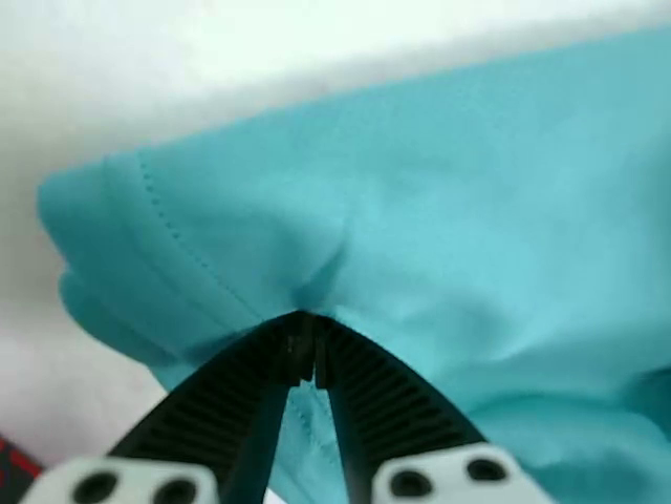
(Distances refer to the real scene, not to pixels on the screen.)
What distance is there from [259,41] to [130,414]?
13.2 centimetres

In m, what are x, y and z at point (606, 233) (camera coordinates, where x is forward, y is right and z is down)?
(0.123, 0.072, -0.003)

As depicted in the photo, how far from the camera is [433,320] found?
0.135 meters

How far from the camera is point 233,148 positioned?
10.5cm

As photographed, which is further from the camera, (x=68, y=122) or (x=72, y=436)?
(x=72, y=436)

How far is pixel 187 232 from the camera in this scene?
0.376ft

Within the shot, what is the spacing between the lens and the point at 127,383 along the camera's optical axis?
15.7 cm

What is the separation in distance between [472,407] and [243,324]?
0.278 ft

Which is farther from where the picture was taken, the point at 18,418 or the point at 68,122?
the point at 18,418

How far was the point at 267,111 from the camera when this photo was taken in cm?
10.4

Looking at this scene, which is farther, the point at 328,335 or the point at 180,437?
the point at 328,335

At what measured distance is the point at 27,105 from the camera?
10.4 centimetres

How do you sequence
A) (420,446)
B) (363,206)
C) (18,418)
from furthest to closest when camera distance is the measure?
1. (18,418)
2. (363,206)
3. (420,446)

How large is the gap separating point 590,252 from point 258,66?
0.096 meters

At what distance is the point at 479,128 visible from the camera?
106mm

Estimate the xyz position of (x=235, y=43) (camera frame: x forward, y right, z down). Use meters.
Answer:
(0.100, -0.019, -0.042)

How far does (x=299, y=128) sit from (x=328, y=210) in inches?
0.80

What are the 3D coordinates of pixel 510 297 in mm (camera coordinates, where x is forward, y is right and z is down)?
(131, 51, 14)

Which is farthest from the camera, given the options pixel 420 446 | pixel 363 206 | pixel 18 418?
pixel 18 418

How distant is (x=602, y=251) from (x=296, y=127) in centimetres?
8.6

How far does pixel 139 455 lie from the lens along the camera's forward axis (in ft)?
0.259

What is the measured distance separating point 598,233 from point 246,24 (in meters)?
0.099

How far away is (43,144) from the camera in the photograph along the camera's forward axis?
0.359 ft
